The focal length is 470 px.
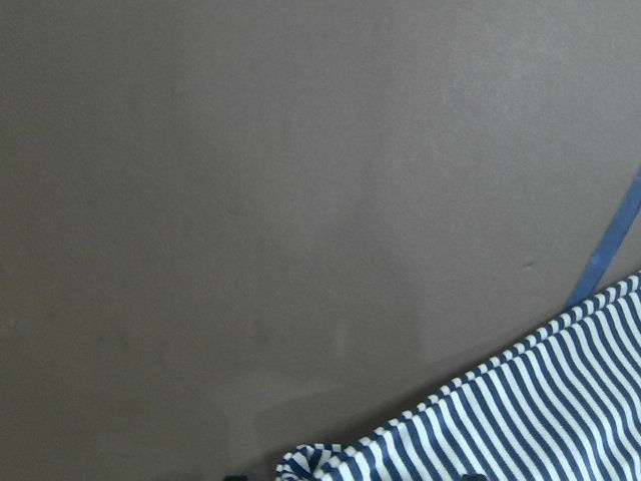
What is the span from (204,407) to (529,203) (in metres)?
0.15

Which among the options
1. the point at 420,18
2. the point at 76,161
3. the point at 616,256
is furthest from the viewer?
the point at 616,256

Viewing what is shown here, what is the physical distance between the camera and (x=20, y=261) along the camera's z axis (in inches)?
5.76

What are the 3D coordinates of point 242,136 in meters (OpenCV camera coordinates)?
(-0.027, -0.037, 0.161)

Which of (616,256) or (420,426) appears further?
(616,256)

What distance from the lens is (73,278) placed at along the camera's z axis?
0.15 metres

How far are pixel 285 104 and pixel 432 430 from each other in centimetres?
12.8

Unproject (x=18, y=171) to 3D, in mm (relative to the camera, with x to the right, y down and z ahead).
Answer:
(-95, -22, 146)

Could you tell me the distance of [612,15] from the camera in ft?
0.63

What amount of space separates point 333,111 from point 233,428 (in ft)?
0.39

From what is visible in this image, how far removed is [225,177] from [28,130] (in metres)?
0.06

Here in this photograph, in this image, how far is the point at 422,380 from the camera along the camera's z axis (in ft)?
0.59

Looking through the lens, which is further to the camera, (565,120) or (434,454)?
(565,120)

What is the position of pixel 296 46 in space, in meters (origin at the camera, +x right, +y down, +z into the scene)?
(-0.008, -0.069, 0.164)

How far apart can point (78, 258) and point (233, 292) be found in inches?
2.00

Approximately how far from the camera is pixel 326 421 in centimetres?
17.1

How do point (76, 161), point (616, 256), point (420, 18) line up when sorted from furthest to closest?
point (616, 256) → point (420, 18) → point (76, 161)

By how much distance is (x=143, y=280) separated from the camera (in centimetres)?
15.5

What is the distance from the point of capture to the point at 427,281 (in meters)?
0.18

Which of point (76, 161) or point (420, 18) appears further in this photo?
point (420, 18)

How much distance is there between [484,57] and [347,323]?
0.12 meters

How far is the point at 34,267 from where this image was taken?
0.15 meters

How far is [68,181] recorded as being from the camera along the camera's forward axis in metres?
0.15
